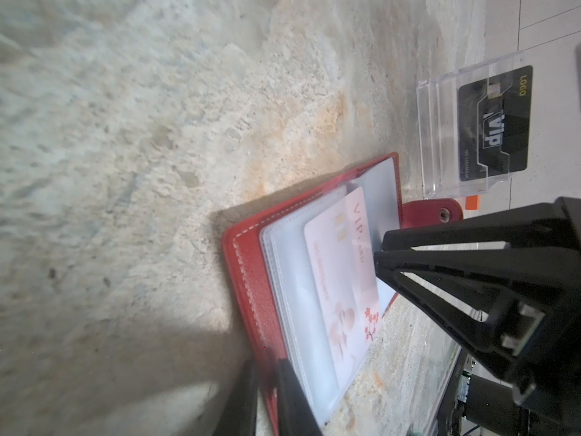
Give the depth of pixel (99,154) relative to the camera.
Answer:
Somewhere near 5.8 cm.
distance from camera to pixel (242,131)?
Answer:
Roughly 9.1 cm.
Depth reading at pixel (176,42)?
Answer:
Roughly 7.3 cm from the viewpoint.
